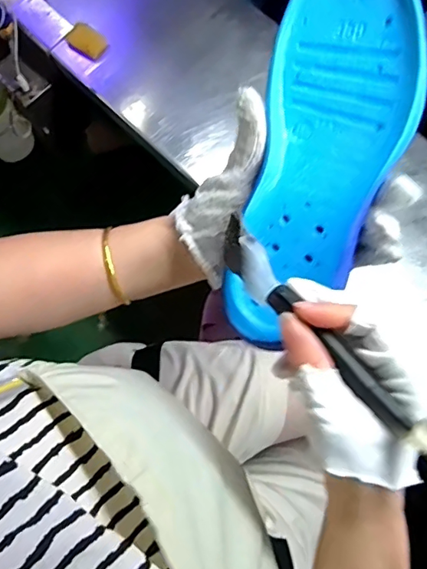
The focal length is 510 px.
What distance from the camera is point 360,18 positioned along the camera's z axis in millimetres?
301

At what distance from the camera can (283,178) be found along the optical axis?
0.332m

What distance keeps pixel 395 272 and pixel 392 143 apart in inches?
11.94

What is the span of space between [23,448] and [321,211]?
0.221 metres

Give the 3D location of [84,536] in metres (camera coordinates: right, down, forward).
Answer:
(-0.053, 0.101, 0.210)

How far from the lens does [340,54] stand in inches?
12.23

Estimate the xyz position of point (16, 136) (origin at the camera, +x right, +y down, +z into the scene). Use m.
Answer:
(-0.299, -0.225, 0.739)

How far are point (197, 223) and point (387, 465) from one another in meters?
0.185

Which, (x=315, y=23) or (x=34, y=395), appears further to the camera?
(x=315, y=23)

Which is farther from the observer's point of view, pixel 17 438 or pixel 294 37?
pixel 294 37

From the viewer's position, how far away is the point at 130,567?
0.214 metres

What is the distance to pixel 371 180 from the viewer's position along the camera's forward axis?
12.39 inches

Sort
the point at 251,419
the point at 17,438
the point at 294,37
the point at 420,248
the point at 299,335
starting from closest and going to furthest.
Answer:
the point at 17,438, the point at 299,335, the point at 294,37, the point at 251,419, the point at 420,248

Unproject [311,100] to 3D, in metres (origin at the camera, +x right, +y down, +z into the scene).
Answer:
(0.062, -0.118, 0.323)

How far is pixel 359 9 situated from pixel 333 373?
0.699 ft

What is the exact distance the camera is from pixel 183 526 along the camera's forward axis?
0.860ft

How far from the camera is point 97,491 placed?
0.271m

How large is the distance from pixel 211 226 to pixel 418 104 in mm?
147

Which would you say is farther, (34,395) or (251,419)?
(251,419)

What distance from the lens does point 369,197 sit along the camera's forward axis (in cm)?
31.8

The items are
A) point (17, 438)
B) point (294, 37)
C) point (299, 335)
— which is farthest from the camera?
point (294, 37)

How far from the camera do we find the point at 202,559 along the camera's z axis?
0.852 feet

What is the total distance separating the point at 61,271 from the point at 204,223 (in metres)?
0.114
